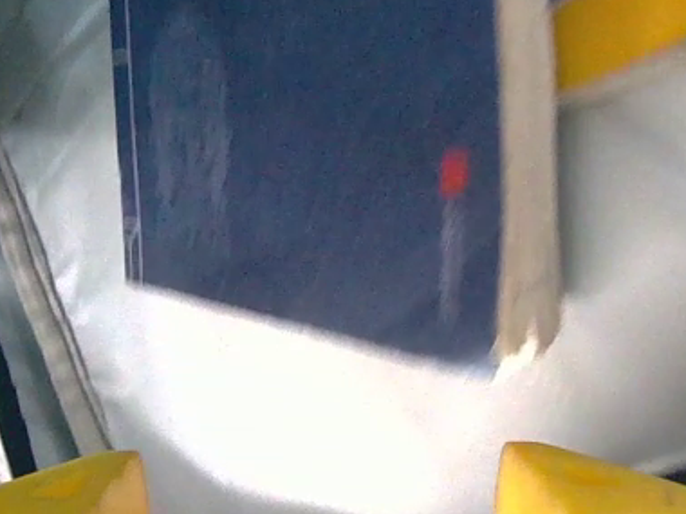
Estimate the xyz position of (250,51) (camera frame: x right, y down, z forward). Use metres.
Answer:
(-0.022, -0.048, 0.161)

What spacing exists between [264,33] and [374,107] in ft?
0.121

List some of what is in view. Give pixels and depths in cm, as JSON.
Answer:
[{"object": "blue book", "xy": [296, 127], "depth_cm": 15.5}]

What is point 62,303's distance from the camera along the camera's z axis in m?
0.302

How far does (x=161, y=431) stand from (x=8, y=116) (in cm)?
15.2

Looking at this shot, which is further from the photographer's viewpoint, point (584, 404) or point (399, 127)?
point (584, 404)

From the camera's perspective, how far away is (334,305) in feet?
0.510

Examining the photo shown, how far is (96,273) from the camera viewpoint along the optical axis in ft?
0.939

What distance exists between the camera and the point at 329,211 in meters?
0.152

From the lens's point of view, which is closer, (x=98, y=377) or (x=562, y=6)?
(x=562, y=6)

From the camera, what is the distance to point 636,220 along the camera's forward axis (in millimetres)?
149

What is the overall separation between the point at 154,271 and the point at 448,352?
10.0 centimetres

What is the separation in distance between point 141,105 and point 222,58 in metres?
0.040

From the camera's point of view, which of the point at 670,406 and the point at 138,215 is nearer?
the point at 670,406

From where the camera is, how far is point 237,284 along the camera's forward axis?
0.177m

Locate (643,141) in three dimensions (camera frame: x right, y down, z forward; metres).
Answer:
(0.061, -0.024, 0.145)

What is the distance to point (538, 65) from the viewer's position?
124mm

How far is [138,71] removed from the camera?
7.67 inches
